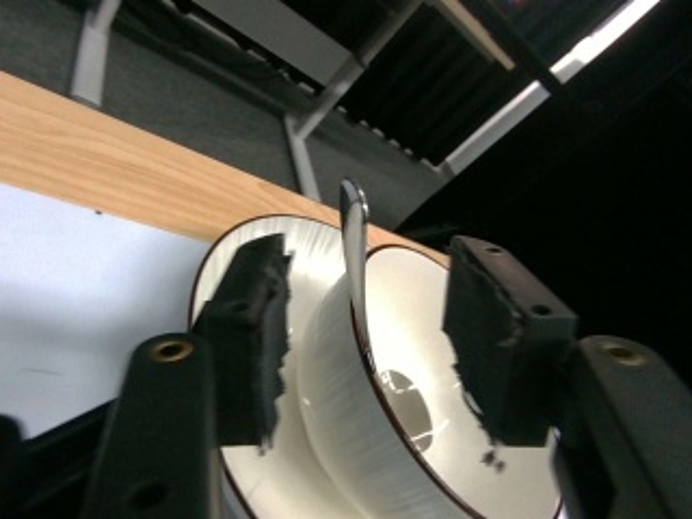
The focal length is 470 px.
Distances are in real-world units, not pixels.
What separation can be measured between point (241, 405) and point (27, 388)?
3.94 inches

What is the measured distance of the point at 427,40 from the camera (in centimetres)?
215.0

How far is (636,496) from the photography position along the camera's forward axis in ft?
0.18

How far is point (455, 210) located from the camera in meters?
1.56

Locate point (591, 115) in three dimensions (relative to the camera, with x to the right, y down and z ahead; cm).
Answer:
(68.0, -40.0, 133.1)

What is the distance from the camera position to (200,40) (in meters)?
1.80

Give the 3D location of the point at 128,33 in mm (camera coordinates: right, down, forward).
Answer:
(-713, -741, 1500)

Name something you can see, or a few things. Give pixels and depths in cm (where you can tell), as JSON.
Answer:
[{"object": "spoon", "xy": [357, 254]}, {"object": "white bowl", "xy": [407, 325], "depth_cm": 21.4}]

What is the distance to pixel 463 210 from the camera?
1548mm

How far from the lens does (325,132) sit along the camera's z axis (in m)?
2.12

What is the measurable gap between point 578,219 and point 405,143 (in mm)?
1439

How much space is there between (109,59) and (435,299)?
1.48 metres

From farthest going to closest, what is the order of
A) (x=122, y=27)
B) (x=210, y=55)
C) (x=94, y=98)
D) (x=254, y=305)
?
(x=210, y=55), (x=122, y=27), (x=94, y=98), (x=254, y=305)

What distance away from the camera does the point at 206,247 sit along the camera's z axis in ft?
0.75

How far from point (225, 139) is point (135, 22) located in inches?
21.11

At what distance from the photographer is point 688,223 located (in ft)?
3.84

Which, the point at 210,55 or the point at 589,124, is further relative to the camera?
the point at 210,55

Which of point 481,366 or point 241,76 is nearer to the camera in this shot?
point 481,366
